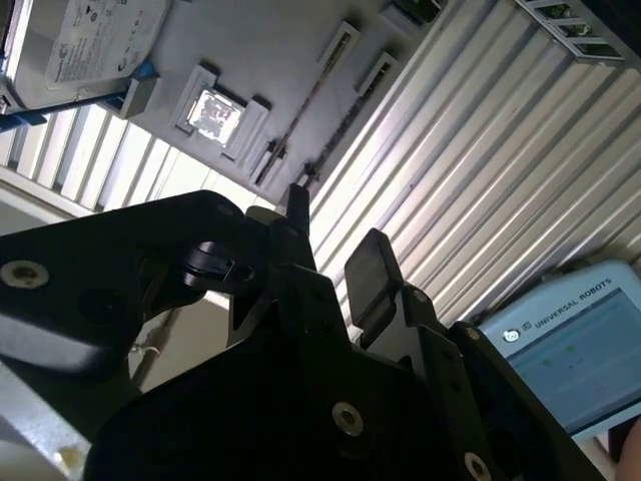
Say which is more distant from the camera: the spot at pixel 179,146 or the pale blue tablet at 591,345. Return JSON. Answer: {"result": "pale blue tablet at 591,345"}
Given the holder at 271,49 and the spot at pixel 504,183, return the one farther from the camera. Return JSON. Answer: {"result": "spot at pixel 504,183"}
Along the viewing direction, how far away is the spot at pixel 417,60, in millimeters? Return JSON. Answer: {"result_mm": 312}
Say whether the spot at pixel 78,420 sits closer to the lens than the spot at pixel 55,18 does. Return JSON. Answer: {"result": true}
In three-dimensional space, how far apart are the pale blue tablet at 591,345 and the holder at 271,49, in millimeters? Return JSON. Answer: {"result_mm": 421}
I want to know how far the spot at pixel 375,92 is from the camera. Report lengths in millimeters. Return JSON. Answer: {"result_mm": 309}
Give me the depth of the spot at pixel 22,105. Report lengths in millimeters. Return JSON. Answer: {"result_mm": 197}
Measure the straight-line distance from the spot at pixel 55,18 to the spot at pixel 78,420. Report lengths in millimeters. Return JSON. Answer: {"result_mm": 202}
